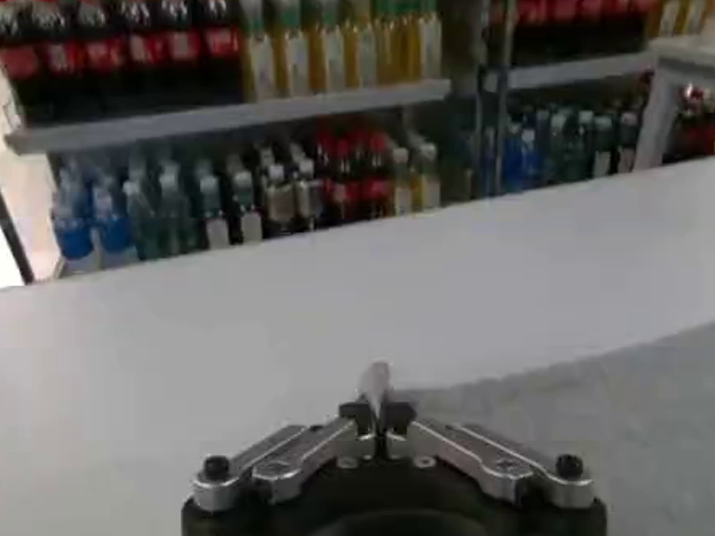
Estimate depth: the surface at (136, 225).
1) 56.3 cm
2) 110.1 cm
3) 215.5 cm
2)
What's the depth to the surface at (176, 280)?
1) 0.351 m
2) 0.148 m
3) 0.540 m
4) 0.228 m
1)
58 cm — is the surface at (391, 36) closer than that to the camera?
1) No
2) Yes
1)
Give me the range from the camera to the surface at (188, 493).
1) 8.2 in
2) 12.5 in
1)
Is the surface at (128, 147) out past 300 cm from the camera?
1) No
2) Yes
1)
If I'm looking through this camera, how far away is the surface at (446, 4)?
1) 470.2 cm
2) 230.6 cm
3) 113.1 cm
3)
